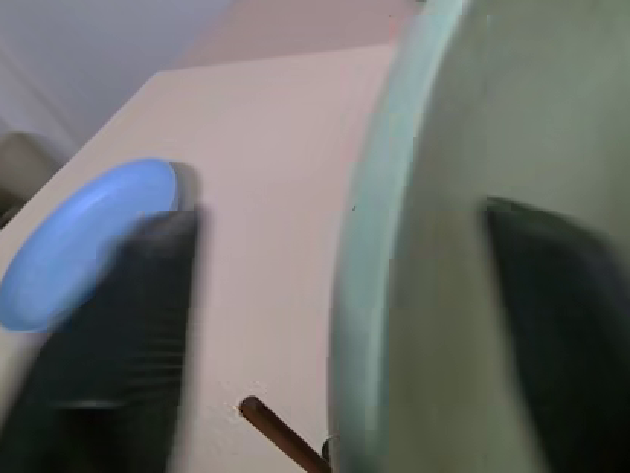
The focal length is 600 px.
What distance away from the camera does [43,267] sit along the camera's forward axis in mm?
559

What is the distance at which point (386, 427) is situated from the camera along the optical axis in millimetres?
84

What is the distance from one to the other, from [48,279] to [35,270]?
2.2cm

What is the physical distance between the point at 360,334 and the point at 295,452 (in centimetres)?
7.9

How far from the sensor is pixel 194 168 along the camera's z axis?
55.4cm

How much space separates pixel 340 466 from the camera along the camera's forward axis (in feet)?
0.29

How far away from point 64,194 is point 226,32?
300 millimetres

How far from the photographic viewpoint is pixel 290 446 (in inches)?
5.96

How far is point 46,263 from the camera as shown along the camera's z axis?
0.56 metres

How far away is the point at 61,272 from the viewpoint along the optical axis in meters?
0.54

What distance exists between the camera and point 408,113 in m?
0.09

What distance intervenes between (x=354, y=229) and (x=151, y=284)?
29 mm

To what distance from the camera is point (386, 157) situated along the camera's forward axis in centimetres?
8.4

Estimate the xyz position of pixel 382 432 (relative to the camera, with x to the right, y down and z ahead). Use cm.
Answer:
(0.9, 2.6, 8.4)

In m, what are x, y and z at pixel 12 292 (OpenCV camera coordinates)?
(-0.274, 0.051, 0.538)

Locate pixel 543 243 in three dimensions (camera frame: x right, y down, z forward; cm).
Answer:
(3.3, 0.1, 8.8)
